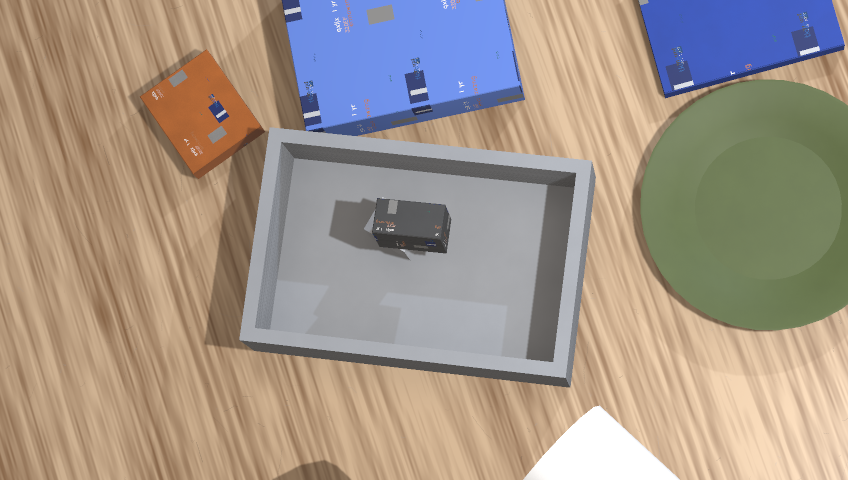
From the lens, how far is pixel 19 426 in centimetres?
234.2

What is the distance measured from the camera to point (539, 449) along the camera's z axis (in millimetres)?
2281

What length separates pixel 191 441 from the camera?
7.613 ft

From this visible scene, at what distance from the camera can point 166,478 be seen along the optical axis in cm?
231.7

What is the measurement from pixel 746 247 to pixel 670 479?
0.579 metres

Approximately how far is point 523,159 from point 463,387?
22.2 centimetres

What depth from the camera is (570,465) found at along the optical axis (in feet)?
5.682

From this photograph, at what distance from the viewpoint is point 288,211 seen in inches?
92.35

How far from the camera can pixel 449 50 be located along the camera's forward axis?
2.299 meters

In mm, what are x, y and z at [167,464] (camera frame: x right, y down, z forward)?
(-241, 211, 2319)

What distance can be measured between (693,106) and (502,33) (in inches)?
7.48

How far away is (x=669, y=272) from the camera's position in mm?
2273

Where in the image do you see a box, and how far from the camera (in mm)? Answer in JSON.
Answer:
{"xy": [202, 114], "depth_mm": 2348}

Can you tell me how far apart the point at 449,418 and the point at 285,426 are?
0.154 m

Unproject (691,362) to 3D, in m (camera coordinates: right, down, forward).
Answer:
(0.247, 0.113, 2.279)
